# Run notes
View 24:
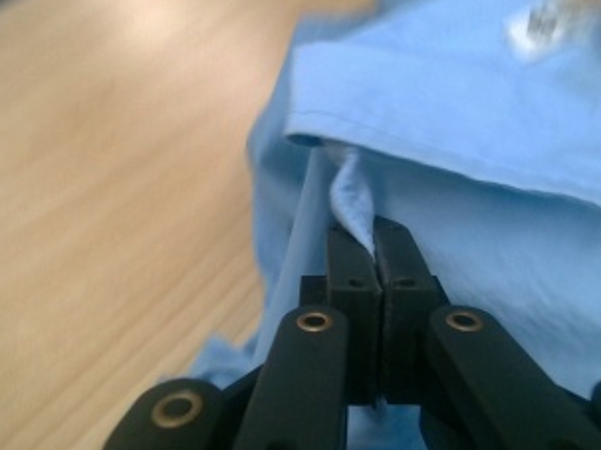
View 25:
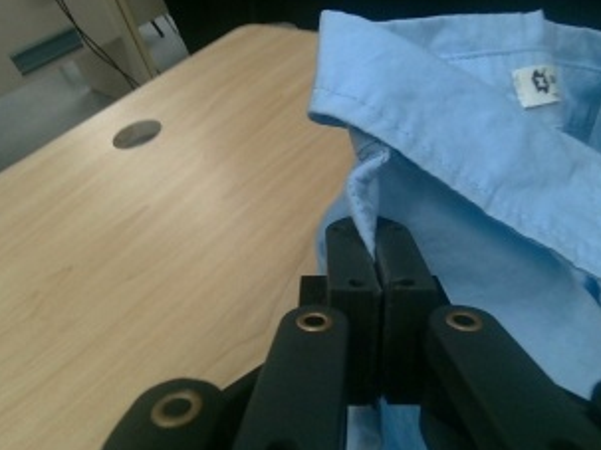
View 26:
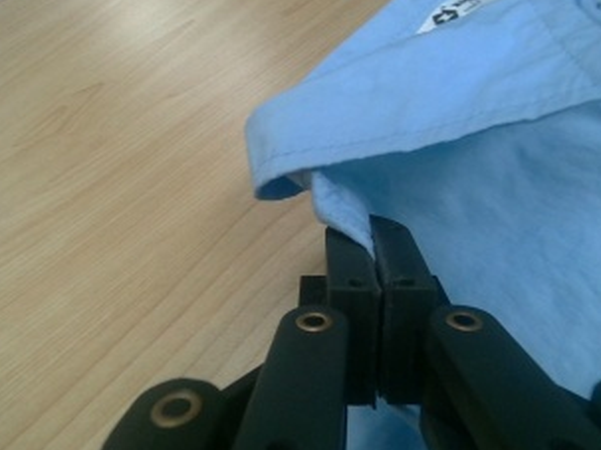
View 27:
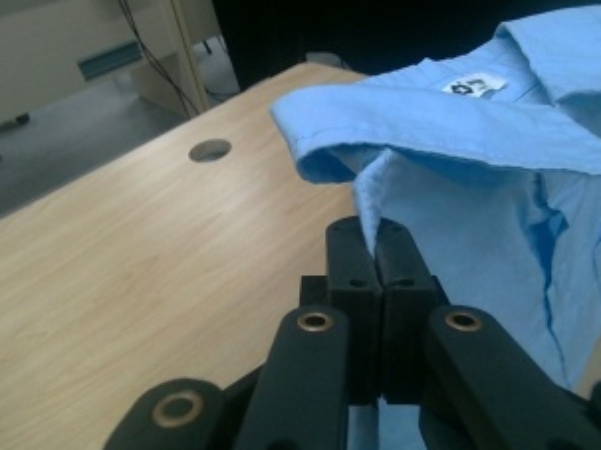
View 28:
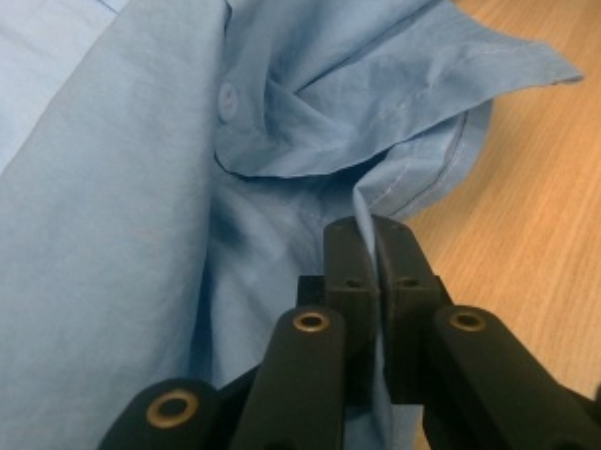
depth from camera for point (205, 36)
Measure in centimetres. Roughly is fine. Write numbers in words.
Twelve centimetres.
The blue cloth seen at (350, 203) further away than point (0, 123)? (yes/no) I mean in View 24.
No.
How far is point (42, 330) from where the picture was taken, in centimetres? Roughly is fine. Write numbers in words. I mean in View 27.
Thirty-three centimetres.
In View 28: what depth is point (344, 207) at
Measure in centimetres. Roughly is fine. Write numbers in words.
Twelve centimetres.
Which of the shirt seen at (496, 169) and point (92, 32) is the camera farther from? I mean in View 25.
Point (92, 32).
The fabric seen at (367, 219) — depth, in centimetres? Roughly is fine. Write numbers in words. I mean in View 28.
Ten centimetres.
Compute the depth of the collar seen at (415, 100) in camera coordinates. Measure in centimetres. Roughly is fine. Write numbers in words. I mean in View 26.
Eleven centimetres.
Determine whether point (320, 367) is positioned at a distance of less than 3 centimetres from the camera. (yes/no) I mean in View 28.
No.
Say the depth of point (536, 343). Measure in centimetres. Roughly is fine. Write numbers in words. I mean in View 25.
Thirteen centimetres.
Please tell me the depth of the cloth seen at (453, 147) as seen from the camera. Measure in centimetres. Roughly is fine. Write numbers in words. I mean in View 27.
Eleven centimetres.
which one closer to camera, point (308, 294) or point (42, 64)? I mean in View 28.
Point (308, 294).
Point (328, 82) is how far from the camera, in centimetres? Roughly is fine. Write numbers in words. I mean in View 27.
Sixty centimetres.
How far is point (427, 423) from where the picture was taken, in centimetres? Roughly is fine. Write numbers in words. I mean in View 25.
Seven centimetres.
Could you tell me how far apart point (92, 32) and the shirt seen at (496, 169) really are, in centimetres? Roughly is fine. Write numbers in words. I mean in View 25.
One hundred sixty centimetres.
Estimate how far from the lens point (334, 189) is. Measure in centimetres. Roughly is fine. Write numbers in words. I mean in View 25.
Thirty-two centimetres.
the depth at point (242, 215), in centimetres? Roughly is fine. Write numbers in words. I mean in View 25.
Thirty-two centimetres.
